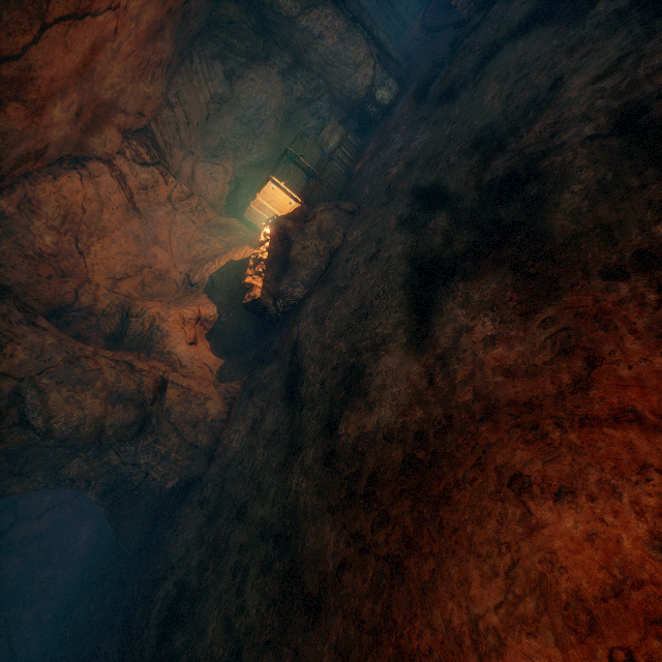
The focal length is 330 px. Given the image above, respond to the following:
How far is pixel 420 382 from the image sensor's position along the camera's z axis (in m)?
3.20

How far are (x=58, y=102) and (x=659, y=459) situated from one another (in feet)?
27.4

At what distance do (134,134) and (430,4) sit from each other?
47.8 ft

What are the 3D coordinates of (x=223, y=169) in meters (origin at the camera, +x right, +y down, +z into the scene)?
(-3.37, -5.10, 10.42)

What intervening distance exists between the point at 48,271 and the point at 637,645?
28.1ft

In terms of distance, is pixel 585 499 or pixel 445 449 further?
pixel 445 449

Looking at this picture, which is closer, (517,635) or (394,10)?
(517,635)

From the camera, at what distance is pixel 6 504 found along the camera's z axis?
10.2 metres

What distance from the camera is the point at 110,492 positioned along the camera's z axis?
24.1 ft

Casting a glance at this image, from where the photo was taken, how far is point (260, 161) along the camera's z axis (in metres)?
10.8

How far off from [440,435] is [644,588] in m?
1.36

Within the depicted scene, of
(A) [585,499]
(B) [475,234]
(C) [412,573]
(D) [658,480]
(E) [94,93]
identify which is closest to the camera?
(D) [658,480]

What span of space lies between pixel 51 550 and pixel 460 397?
13.7 metres

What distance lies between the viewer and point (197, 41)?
28.4ft

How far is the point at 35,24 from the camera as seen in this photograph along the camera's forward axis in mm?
3795

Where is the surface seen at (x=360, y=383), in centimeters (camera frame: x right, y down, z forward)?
(34, 61, 385)

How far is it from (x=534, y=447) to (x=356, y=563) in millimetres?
1678

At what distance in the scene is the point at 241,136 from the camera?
34.7ft

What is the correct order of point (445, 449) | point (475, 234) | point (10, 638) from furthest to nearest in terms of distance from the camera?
1. point (10, 638)
2. point (475, 234)
3. point (445, 449)

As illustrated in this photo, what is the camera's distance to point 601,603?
4.96 feet

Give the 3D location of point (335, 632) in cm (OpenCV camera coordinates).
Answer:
(4, 229, 252)

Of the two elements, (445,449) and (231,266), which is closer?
(445,449)

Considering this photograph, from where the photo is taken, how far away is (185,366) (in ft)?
23.8
